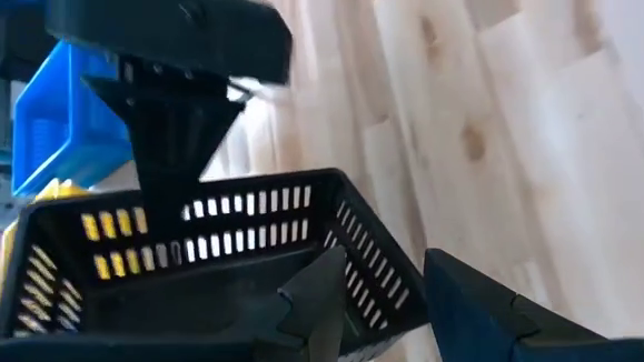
Is the separation between the black basket at (112, 281) and the tool tip below 200 millimetres? Answer: No.
How much further along its pointing direction must the tool tip go to reach the level of the blue basket at (70, 137)? Answer: Looks like 205 millimetres.
Quick one: lateral offset from the jaws to the blue basket at (70, 137)? Answer: That's 255 millimetres to the left.
Estimate the vertical offset, in the end effector's frame, from the end-effector axis to the blue basket at (70, 137). Answer: Move 5 millimetres up.
